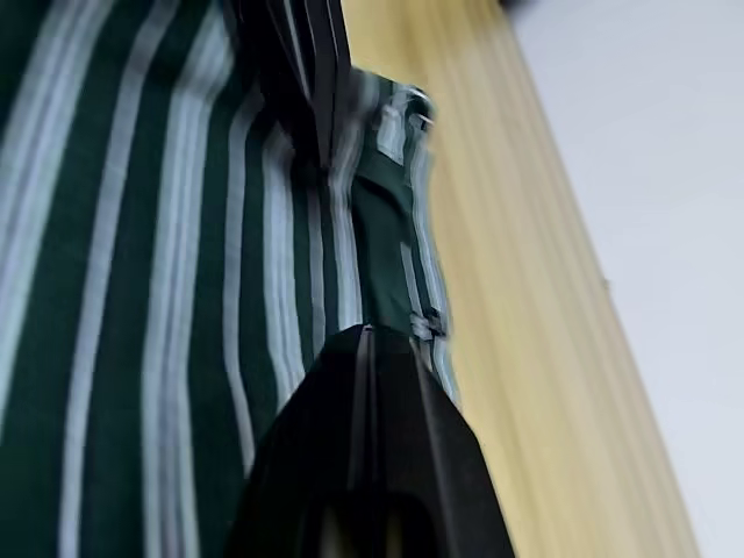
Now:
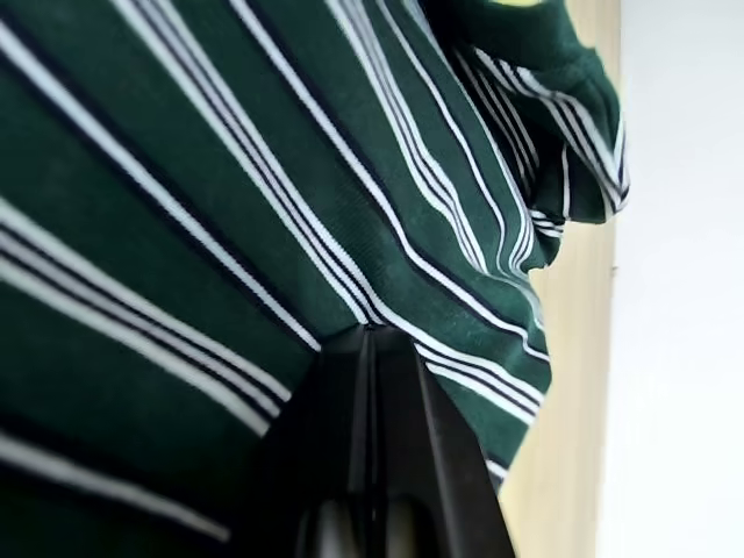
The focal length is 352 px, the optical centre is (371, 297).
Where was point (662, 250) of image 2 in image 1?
[624, 266]
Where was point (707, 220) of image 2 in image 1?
[654, 227]
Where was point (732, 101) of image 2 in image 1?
[635, 115]
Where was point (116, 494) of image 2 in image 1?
out of view
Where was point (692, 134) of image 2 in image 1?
[608, 155]
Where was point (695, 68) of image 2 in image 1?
[590, 98]
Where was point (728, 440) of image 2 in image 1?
out of view
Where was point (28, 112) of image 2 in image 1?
out of view
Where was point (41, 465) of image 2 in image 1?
out of view
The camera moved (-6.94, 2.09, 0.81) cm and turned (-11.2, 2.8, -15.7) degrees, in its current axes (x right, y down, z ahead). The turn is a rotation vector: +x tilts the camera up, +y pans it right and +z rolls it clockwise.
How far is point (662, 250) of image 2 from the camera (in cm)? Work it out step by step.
In image 1: (624, 266)
Lens distortion: small
With the camera's turn undone = (624, 266) rotated by (11.2, -2.8, 15.7) degrees = (611, 265)
Parallax in x = 611 - 662 = -51 px
Pixels from centre = 611 - 371 = 240 px
Depth = (focal length · move right - pixels from centre · move ahead) / parallax = (352 · (-6.94) - 240 · 0.81) / (-51) = (-2442.88 - 194.4) / (-51) = -2637.28 / (-51) = 51.7 cm
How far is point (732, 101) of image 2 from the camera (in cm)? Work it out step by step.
In image 1: (635, 115)
Lens distortion: too large to triangulate
Estimated depth ≈ 47.2 cm
